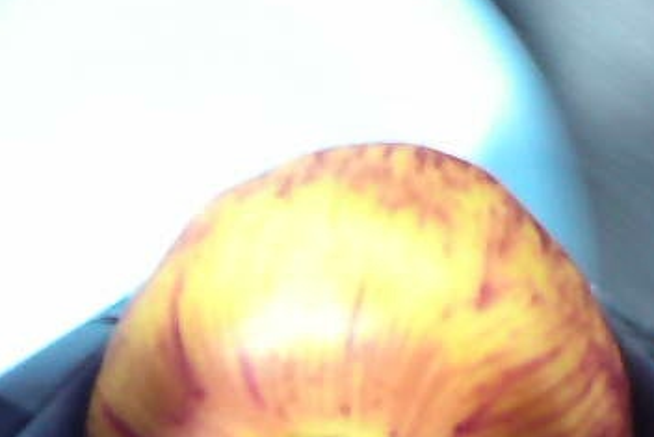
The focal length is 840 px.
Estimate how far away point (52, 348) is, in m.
0.089
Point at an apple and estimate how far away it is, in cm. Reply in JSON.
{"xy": [363, 348], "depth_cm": 7.6}
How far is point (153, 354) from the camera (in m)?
0.081
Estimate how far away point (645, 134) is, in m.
0.214
